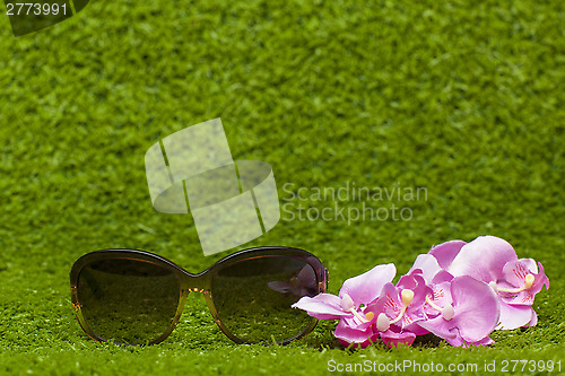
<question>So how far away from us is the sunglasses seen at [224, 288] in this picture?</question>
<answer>0.519m</answer>
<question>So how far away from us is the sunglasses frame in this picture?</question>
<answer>0.518m</answer>
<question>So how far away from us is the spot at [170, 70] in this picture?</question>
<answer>0.753m</answer>
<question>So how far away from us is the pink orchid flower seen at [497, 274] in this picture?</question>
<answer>0.488m</answer>
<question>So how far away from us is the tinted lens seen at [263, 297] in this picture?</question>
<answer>0.518m</answer>
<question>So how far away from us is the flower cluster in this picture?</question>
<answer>0.465m</answer>
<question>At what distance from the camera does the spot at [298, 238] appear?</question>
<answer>0.732m</answer>
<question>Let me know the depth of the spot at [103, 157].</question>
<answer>0.749m</answer>
